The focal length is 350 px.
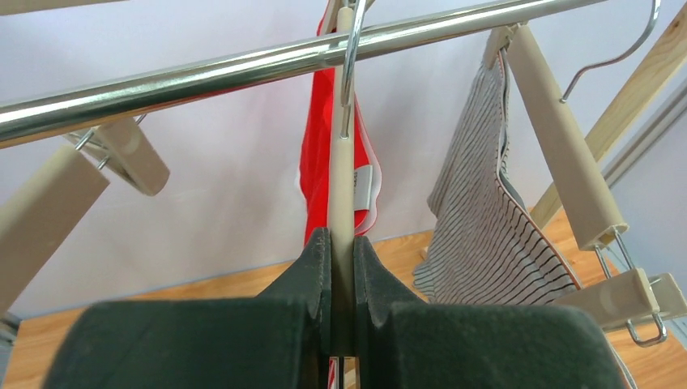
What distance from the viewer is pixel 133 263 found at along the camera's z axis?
555 millimetres

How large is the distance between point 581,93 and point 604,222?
1.554 feet

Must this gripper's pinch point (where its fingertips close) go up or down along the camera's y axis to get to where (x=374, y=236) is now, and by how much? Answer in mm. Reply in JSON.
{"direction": "down", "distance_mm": 59}

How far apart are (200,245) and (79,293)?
21.8 cm

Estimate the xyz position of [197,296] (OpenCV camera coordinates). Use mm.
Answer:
(-273, 176, 624)

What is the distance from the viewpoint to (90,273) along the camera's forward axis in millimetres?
542

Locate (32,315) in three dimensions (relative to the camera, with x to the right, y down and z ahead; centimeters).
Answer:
(-53.2, 19.7, 58.0)

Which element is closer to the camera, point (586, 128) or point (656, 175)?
point (586, 128)

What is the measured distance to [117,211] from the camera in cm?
46.4

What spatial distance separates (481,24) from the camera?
5.34 inches

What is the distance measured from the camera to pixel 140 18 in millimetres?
308

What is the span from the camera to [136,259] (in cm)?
55.0

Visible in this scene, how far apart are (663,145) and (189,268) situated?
93.0 centimetres

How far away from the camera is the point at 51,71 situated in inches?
12.58

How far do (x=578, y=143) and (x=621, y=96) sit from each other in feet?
0.452

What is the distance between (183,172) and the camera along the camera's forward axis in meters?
0.447

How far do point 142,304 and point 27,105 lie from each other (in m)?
0.078

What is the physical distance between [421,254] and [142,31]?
583 mm

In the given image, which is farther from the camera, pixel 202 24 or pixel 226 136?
pixel 226 136

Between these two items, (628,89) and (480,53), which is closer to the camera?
(628,89)

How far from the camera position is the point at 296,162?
19.27 inches

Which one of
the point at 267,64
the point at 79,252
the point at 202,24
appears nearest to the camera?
the point at 267,64

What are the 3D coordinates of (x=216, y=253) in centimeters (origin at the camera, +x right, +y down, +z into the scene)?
(-22.8, 9.4, 59.7)

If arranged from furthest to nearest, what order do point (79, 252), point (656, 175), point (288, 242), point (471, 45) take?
point (656, 175) > point (288, 242) > point (79, 252) > point (471, 45)

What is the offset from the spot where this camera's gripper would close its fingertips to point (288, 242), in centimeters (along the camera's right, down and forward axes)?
(-11.1, 6.3, 48.7)

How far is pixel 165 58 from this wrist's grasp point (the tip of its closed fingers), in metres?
0.305

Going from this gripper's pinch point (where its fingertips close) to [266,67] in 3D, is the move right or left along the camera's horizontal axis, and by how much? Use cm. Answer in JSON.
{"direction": "left", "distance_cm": 2.4}
